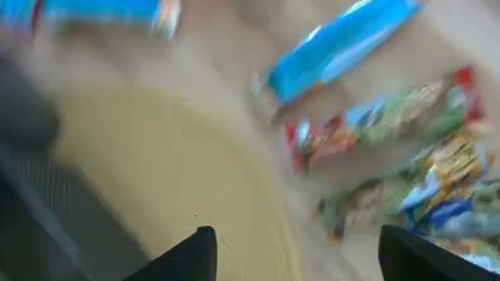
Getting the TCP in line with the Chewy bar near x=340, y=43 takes 37mm to the right and 50mm up.
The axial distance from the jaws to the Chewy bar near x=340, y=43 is 184mm.
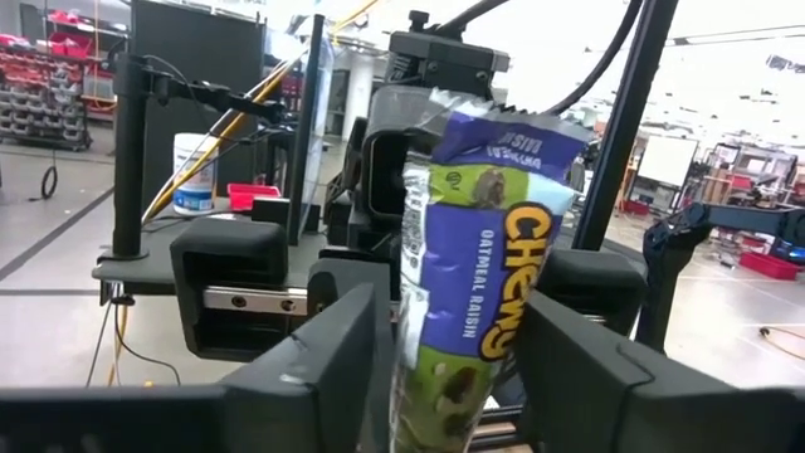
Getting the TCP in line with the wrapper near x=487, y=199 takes 4mm to the right and 36mm up.
